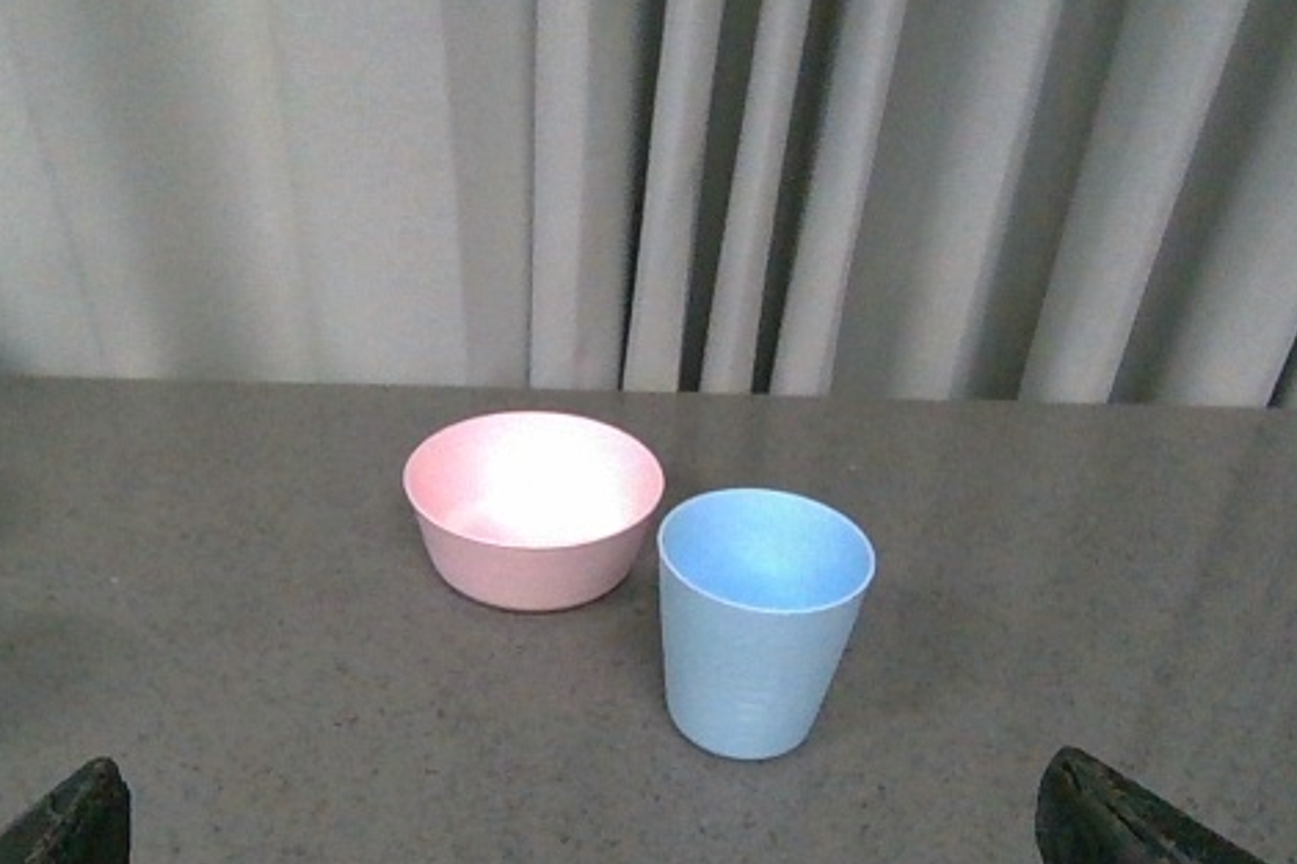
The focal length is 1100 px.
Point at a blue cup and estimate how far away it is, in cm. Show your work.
Pixel: (768, 572)
Edge pixels: (767, 489), (767, 757)
Size in the image = 757 - 489 = 268 px
Real size ≈ 10.3 cm
Depth = focal length × real size / size in the image = 1100 × 10.3 / 268 = 42.3 cm
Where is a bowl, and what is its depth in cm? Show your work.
Pixel: (533, 503)
Edge pixels: (415, 512), (652, 512)
Size in the image = 652 - 415 = 237 px
Real size ≈ 11.1 cm
Depth = focal length × real size / size in the image = 1100 × 11.1 / 237 = 51.5 cm
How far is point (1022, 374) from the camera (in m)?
0.71
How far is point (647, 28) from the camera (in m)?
0.57
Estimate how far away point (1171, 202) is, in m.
0.59
